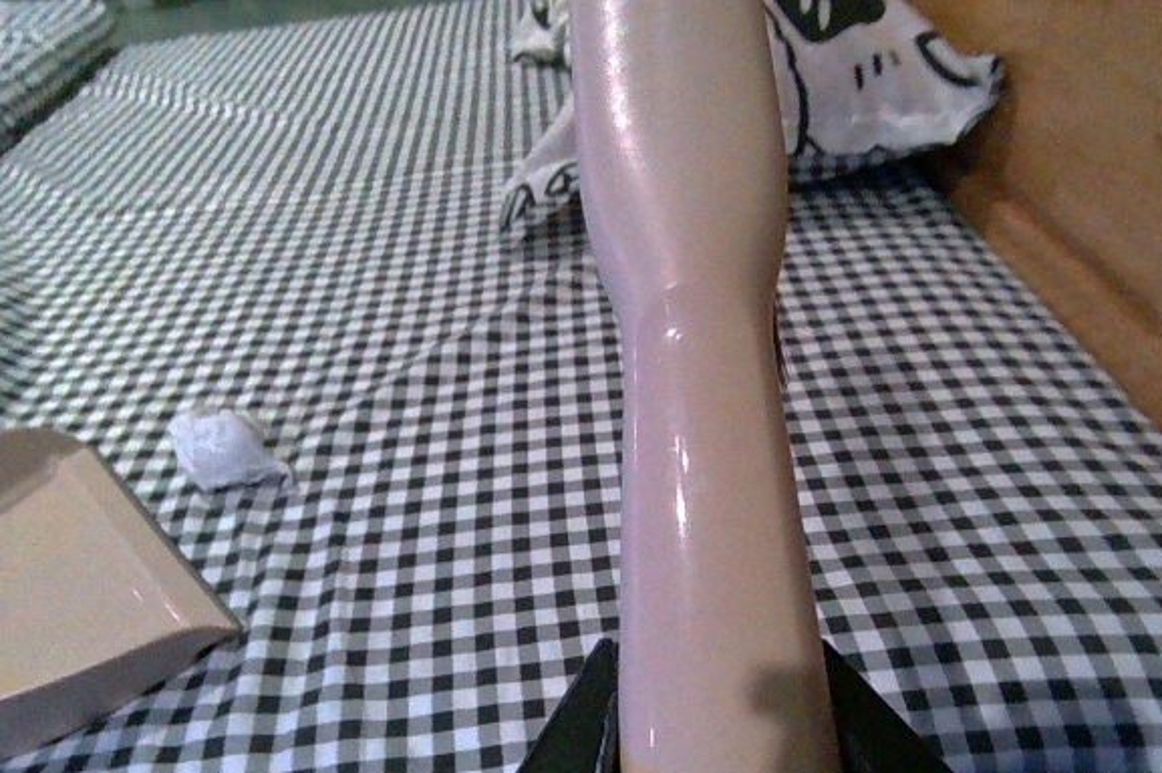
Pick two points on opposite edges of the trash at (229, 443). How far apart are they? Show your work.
Actual span ≈ 4.8 cm
Opposite edges: (229, 408), (231, 485)
Apparent span = √((231 - 229)² + (485 - 408)²) = 77 px
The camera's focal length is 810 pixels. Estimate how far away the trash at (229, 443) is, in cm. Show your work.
Distance from the camera = focal length · actual span / apparent span = 810 · 4.8 / 77 = 50.5 cm
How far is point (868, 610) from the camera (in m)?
0.406
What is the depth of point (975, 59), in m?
0.623
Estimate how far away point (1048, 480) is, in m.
0.464
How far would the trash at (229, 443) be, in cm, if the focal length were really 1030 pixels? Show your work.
Distance from the camera = focal length · actual span / apparent span = 1030 · 4.8 / 77 = 64.2 cm
